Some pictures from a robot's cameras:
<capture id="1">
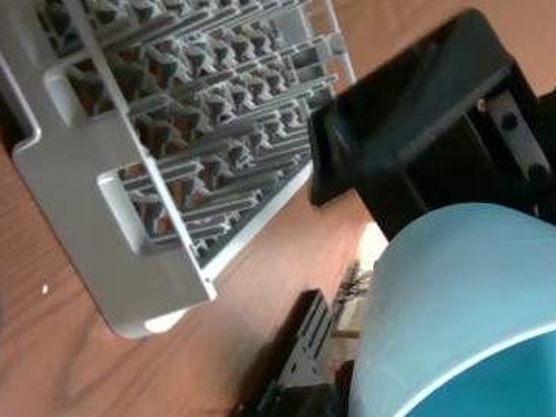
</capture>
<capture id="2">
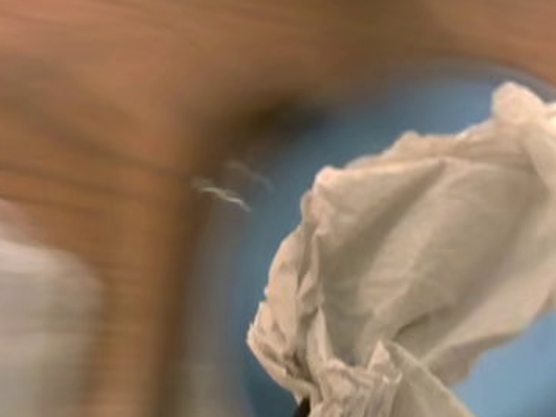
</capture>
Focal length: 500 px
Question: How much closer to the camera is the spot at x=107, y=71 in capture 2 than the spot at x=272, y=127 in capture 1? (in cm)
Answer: 37.3 centimeters

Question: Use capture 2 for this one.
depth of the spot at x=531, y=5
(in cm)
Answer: 28.2 centimeters

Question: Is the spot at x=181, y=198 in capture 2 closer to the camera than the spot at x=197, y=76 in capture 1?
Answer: yes

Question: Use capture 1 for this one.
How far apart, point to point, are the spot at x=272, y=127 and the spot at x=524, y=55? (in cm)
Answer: 43.8 centimeters

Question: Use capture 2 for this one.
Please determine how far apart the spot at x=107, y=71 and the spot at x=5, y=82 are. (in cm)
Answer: 5.0 centimeters

